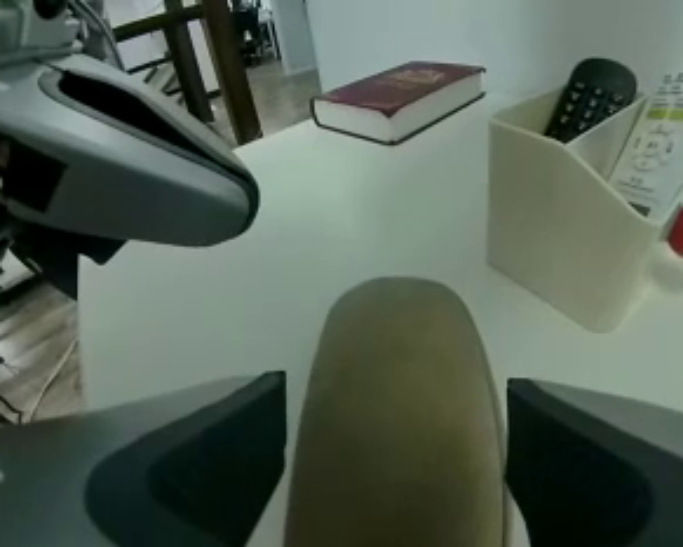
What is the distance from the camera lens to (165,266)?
0.31m

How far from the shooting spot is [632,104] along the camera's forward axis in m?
0.15

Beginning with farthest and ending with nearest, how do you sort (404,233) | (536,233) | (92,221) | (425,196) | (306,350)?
(425,196)
(404,233)
(306,350)
(536,233)
(92,221)

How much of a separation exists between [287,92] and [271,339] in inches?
152.22

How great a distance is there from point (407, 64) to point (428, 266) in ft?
1.38

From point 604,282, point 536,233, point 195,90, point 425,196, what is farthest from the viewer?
point 195,90

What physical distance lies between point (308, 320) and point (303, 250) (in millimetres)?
72

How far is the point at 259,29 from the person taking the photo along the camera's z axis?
447.9cm

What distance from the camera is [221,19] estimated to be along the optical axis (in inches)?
59.61

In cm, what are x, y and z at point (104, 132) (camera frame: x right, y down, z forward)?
(-7.3, -3.9, 9.4)

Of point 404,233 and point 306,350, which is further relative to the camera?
point 404,233

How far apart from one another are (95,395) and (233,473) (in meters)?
0.20

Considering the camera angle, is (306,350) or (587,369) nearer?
(587,369)

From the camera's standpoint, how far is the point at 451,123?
40.0 centimetres

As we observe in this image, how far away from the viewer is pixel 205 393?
8.2 cm

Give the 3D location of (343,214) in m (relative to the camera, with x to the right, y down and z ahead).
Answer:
(0.001, -0.051, 0.309)

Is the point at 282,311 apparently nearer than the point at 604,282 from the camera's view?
No

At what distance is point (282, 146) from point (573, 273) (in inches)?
15.14

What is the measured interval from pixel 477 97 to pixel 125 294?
484 mm

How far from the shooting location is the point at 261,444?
84 mm

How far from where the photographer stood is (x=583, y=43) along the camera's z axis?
31.6 centimetres

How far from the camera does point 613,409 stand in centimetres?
5.9

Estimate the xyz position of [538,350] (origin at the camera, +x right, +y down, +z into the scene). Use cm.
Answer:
(10.6, 4.6, 17.7)
